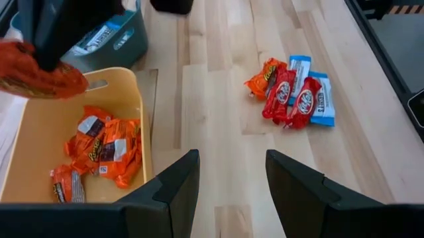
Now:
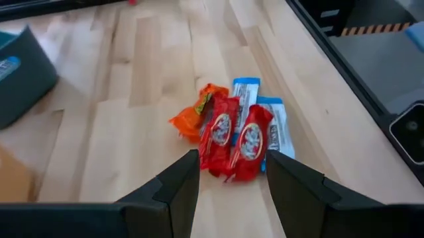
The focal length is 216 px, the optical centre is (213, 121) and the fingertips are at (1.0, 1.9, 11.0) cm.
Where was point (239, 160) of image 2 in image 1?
[296, 114]
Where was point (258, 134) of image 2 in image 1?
[310, 97]
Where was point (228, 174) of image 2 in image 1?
[287, 123]
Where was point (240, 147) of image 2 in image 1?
[298, 105]
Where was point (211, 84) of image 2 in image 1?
[273, 59]
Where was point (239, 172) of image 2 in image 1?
[295, 122]
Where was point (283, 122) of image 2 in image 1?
[327, 91]
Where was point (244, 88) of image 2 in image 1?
[298, 64]
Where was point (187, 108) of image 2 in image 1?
[257, 75]
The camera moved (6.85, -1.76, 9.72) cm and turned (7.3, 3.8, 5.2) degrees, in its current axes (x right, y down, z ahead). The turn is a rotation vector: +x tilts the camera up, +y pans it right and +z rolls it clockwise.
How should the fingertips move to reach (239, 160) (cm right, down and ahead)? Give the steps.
Same point in image 1: (296, 114)
Lens distortion: small
With the camera's turn undone = (296, 114) rotated by (-7.3, -3.8, -5.2) degrees = (280, 135)
Parallax in x = 280 - 239 = 41 px
Pixels from centre = 280 - 213 = 67 px
Depth = (focal length * move right - pixels from centre * move ahead) / parallax = (216 * 6.85 - 67 * 9.72) / 41 = (1479.6 - 651.24) / 41 = 828.36 / 41 = 20.2 cm
Right of the camera: about 2.4 cm
Down from the camera: about 3.8 cm
Offset = (right, down, depth) - fingertips = (2.4, 3.8, 20.2) - (1.0, 1.9, 11.0) = (1.4, 1.9, 9.2) cm
Between the fingers? no
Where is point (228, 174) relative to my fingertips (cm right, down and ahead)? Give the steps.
Same point in image 1: (287, 123)
Lens distortion: small
With the camera's turn undone = (287, 123) rotated by (-7.3, -3.8, -5.2) degrees = (273, 144)
Parallax in x = 273 - 228 = 45 px
Pixels from centre = 273 - 213 = 60 px
Depth = (focal length * move right - pixels from centre * move ahead) / parallax = (216 * 6.85 - 60 * 9.72) / 45 = (1479.6 - 583.2) / 45 = 896.4 / 45 = 19.9 cm
Right of the camera = (x - centre x) * depth / focal length = (228 - 213) * 19.9 / 216 = 1.4 cm
Down from the camera = (y - centre y) * depth / focal length = (174 - 121) * 19.9 / 216 = 4.9 cm
Offset = (right, down, depth) - fingertips = (1.4, 4.9, 19.9) - (1.0, 1.9, 11.0) = (0.4, 3.0, 8.9) cm
Between the fingers? no
